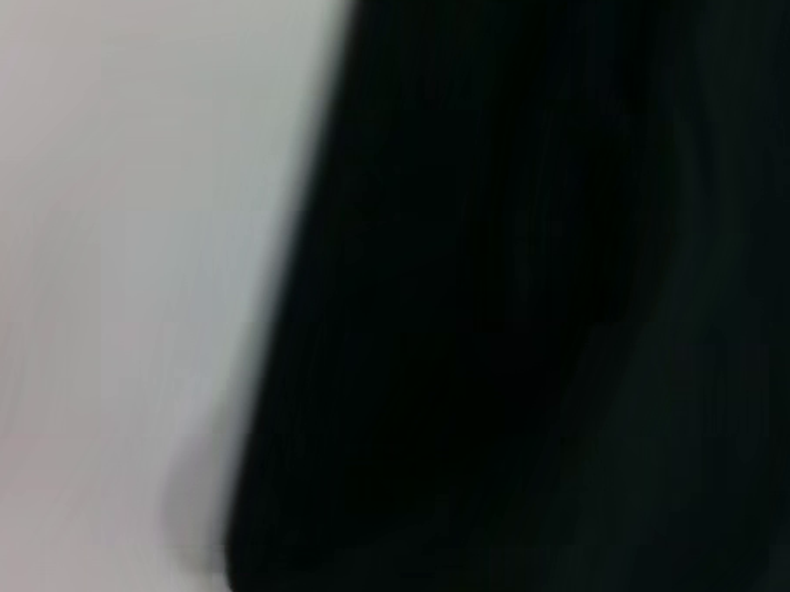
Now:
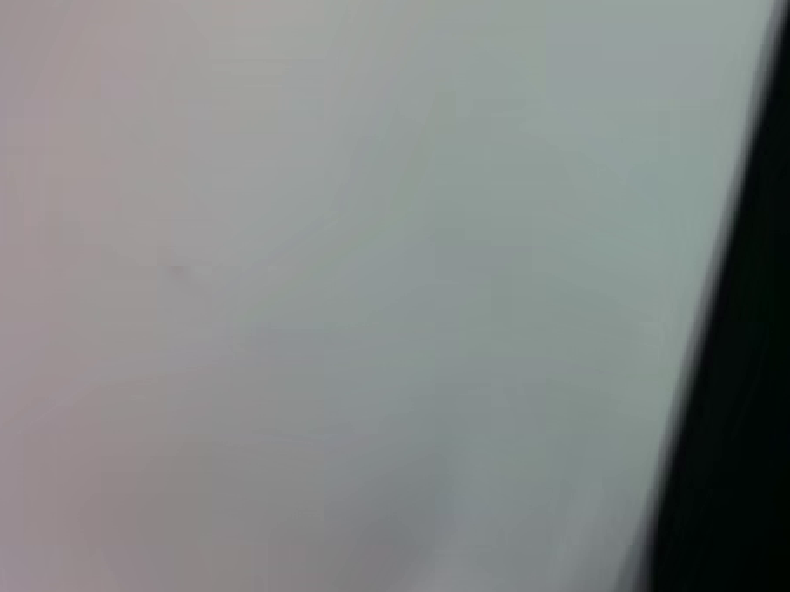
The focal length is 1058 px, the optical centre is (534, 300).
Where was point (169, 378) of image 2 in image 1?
out of view
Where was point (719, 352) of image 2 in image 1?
[347, 111]
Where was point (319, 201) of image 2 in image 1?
out of view
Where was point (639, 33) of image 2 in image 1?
out of view
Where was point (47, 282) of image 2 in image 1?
out of view
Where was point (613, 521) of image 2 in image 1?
[209, 293]
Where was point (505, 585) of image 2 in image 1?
[49, 360]
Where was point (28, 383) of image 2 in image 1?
out of view
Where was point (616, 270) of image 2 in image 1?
[195, 0]
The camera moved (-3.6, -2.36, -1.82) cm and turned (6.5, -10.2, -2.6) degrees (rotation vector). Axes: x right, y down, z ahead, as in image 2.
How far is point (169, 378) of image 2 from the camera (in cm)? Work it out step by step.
Same point in image 1: out of view, so can't triangulate
Estimated depth ≈ 13.4 cm
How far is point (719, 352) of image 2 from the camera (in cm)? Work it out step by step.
Same point in image 1: (347, 111)
Lens distortion: small
Corrected for the turn = (347, 111) rotated by (-6.5, 10.2, 2.6) degrees = (544, 231)
Shift in x = 544 - 719 = -175 px
Pixels from centre = 544 - 534 = 10 px
Depth = (focal length · move right - pixels from centre · move ahead) / shift = (1058 · (-3.6) - 10 · (-1.82)) / (-175) = (-3808.8 - (-18.2)) / (-175) = -3790.6 / (-175) = 21.7 cm
